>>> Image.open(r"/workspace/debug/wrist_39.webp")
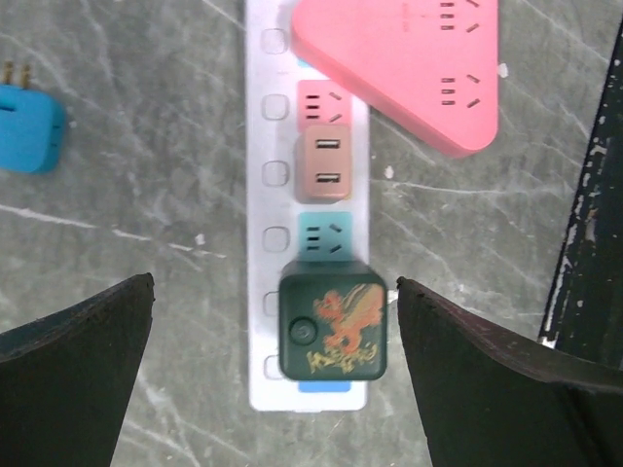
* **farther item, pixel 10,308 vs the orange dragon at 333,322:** pixel 10,308
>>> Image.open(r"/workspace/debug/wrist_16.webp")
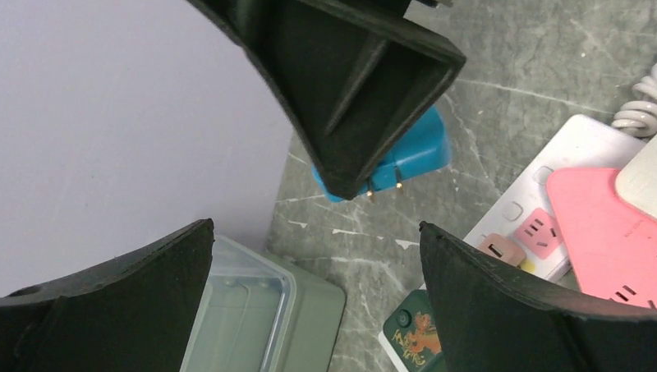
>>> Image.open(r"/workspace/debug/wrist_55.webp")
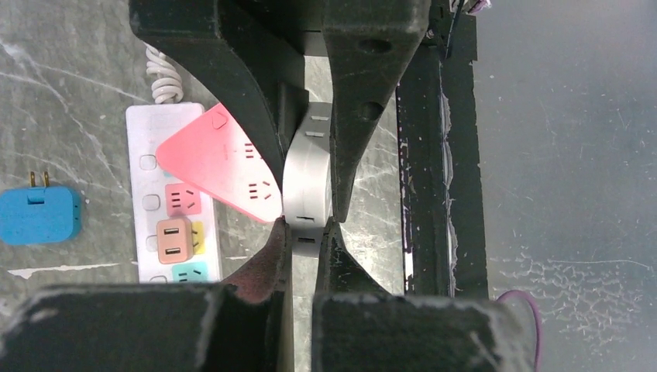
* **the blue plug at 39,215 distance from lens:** 33.2 cm
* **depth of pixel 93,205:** 35.8 cm
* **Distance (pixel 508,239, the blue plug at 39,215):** 55.6 cm
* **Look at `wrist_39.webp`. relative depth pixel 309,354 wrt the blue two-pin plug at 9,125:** -5.8 cm
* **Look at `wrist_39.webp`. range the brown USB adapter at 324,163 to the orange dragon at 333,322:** 8.2 cm
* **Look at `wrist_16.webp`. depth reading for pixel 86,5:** 44.6 cm
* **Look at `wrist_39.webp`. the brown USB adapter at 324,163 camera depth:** 22.3 cm
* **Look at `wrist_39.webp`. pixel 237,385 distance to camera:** 30.4 cm
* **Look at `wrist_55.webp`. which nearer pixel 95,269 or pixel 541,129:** pixel 95,269
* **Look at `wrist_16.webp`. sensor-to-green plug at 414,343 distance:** 29.8 cm
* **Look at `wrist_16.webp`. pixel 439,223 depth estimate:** 41.0 cm
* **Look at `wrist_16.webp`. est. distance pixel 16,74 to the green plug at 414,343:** 51.5 cm
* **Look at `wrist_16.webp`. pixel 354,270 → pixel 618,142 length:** 32.0 cm
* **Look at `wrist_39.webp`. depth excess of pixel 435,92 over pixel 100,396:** 13.5 cm
